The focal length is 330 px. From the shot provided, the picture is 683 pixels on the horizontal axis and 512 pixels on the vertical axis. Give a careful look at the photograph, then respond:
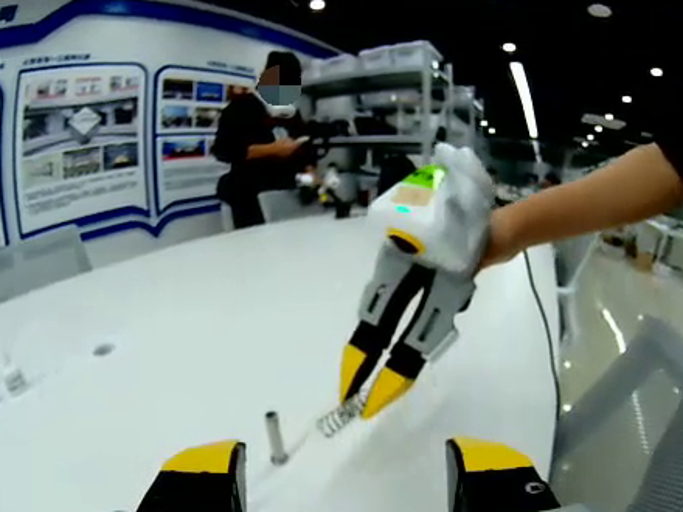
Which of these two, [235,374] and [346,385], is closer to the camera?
[346,385]

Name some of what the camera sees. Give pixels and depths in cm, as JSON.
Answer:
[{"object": "person", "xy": [258, 140], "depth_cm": 152.3}]

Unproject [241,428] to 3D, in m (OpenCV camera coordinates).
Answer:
(-0.104, 0.176, 0.294)

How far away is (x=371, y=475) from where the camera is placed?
241mm

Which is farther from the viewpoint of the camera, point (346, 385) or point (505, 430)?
point (505, 430)

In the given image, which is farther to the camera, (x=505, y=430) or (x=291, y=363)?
(x=291, y=363)

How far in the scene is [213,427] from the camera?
0.954 ft

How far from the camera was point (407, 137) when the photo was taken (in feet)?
7.21

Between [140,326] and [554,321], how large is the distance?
763mm

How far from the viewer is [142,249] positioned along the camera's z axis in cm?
200.3

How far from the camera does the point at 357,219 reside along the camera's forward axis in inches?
62.24

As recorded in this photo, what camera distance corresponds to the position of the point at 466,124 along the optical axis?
10.894ft

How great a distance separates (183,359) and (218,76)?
8.288ft

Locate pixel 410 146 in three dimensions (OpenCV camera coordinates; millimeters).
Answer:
(517, -834, 2359)

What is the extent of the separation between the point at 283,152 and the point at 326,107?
1939mm

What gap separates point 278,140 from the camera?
1.59 meters

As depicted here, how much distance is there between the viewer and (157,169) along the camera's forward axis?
199.7cm

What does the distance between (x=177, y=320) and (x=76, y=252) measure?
2.367 ft
